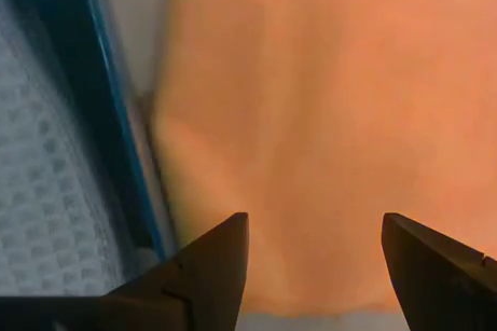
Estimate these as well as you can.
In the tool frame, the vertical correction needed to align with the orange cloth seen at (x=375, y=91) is 31 millimeters up.
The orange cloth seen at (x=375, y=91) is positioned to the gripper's right.
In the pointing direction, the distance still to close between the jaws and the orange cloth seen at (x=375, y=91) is 66 millimeters.
